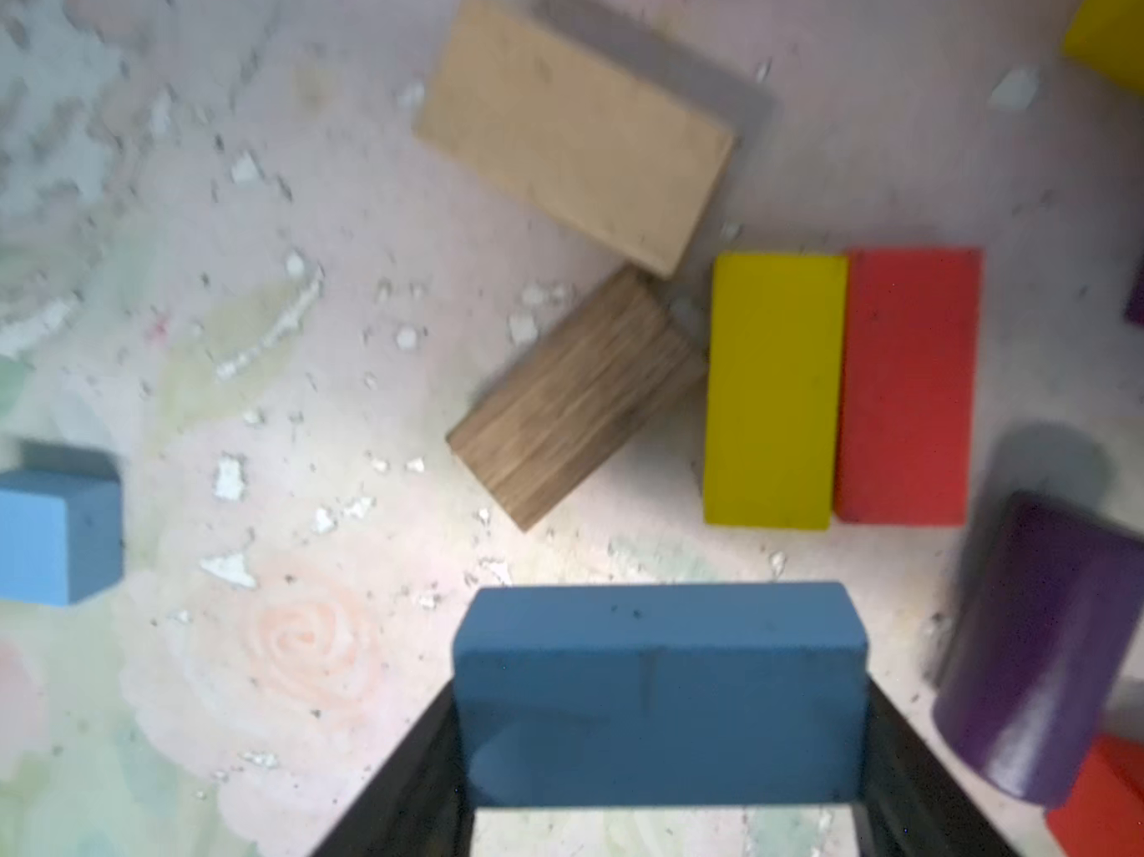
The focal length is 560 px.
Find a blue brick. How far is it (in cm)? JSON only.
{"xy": [630, 695], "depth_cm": 8.2}
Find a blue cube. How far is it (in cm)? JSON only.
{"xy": [39, 521], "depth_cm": 14.4}
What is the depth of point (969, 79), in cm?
13.3
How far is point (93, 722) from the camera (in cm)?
16.7
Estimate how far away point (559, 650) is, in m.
0.081
